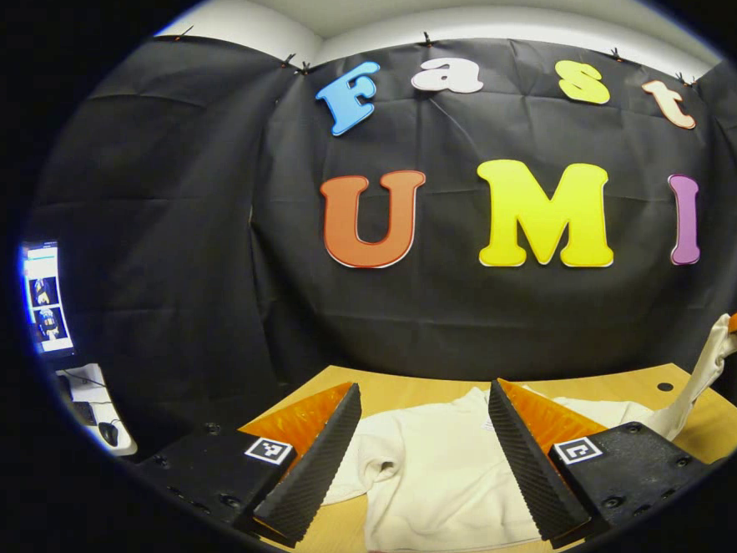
Is the spot at pixel x=592, y=159 farther from the camera than the spot at pixel x=598, y=364?
a: No
b: Yes
Answer: a
Is the spot at pixel x=397, y=219 farther from the camera than the spot at pixel x=287, y=352?
a: No
b: Yes
Answer: a
Is the spot at pixel x=363, y=190 farther from the camera than the spot at pixel x=562, y=215?
a: Yes
b: No
Answer: a
Looking at this photo, what's the depth of the spot at pixel x=529, y=200?
a: 41.8 centimetres
b: 68.5 centimetres
Answer: a
